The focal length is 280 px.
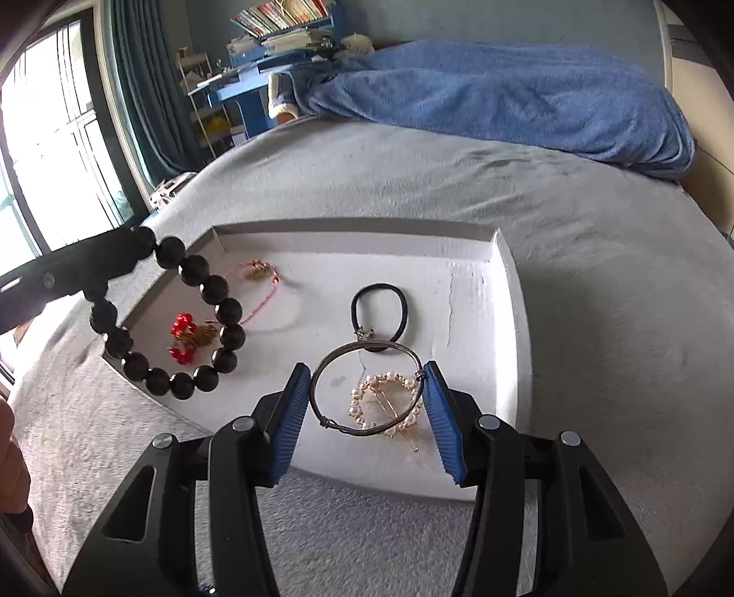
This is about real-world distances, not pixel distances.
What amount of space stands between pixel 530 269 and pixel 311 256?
0.663ft

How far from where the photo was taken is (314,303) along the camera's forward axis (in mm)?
216

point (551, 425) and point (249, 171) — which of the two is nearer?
point (551, 425)

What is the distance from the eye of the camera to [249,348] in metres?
0.193

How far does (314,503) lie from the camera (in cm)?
11.6

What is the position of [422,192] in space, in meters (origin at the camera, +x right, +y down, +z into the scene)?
(0.076, -0.140, 0.339)

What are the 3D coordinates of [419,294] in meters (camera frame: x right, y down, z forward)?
(0.041, -0.005, 0.206)

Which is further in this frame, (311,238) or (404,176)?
(404,176)

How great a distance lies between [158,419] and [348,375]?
15.0 centimetres

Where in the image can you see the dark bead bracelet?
(184, 322)

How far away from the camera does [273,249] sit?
0.274 metres

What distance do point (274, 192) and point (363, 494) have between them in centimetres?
42.0

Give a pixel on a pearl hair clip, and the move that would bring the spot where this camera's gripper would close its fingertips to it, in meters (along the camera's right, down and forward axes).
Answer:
(390, 409), offset (0.014, 0.022, 0.015)

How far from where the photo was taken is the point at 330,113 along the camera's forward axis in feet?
2.462

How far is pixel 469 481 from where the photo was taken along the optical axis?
0.197ft

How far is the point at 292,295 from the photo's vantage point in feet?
0.746

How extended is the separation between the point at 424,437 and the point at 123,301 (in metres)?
0.373

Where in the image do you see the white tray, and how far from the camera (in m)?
(514,294), 0.154 m

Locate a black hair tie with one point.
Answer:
(381,306)

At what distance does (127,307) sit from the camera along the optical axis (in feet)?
0.838

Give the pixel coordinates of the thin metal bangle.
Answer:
(366, 388)

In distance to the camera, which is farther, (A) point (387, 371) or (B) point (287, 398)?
(A) point (387, 371)

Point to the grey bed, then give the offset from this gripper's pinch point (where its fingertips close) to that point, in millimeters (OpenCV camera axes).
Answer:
(597, 221), offset (307, -142, 136)
